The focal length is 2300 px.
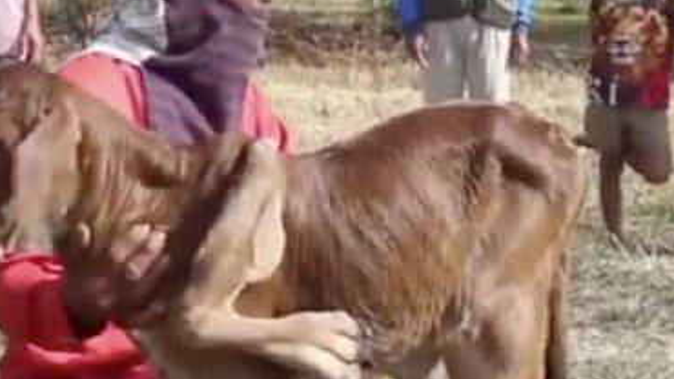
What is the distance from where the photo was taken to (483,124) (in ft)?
12.3

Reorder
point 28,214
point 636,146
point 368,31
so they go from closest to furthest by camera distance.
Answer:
point 28,214 < point 636,146 < point 368,31

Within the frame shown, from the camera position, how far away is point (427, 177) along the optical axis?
3.70m

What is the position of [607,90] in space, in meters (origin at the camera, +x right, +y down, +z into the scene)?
(1.02, -0.37, 8.69)

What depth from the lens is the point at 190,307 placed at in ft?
11.1

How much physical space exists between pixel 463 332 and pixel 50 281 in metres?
0.68

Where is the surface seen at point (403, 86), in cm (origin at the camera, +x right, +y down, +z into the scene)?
(48, -74, 1659)

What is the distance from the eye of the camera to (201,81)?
3.79 m

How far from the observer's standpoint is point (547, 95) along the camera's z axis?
15.1m

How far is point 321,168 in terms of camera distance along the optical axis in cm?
366

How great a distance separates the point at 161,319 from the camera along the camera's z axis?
3430mm

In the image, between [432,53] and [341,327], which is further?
[432,53]

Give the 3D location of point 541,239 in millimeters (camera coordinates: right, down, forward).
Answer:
(339, 83, 3811)

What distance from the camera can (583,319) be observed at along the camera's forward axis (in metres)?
6.85

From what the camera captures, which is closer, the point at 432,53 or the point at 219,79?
the point at 219,79

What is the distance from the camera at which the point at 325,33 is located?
976 inches

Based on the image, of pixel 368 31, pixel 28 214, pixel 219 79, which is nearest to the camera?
pixel 28 214

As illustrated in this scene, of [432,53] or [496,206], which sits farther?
[432,53]

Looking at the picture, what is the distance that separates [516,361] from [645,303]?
3325 mm

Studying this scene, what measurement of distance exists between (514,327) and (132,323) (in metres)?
0.67

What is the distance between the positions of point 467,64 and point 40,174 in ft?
19.2

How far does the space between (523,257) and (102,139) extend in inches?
32.2

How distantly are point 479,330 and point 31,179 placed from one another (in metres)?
0.91
